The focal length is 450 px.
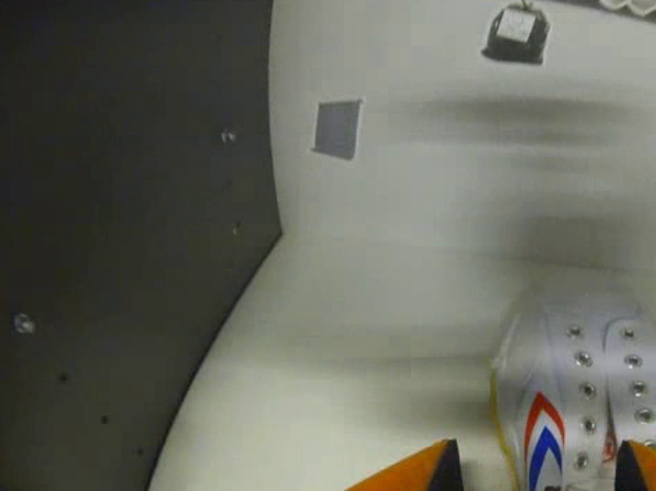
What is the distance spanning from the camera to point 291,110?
27.4 centimetres

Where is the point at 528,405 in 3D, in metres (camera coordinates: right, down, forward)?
(0.072, 0.071, 0.148)

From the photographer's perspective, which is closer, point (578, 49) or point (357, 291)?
point (578, 49)

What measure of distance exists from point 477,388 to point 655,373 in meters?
0.09

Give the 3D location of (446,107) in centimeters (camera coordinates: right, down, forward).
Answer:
(6.2, -9.1, 24.0)

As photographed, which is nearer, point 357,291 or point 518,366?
point 518,366

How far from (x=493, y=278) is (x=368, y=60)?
0.17 meters

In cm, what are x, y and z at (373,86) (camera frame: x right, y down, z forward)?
(1.9, -10.3, 24.7)

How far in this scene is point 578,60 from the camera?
0.19 metres

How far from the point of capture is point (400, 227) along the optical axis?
0.999 ft

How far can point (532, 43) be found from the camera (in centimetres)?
19.8

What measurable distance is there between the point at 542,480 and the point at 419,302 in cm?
15.0

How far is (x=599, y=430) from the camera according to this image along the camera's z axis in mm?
129

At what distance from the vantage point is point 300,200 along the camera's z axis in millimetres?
317

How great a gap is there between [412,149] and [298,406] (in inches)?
6.96

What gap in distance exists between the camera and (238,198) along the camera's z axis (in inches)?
10.60

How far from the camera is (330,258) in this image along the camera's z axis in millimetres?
302

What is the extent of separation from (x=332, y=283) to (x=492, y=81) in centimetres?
16.5

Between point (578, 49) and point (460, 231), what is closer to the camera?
point (578, 49)

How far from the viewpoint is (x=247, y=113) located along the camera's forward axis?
256 millimetres

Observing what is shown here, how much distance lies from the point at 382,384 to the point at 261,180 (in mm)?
164
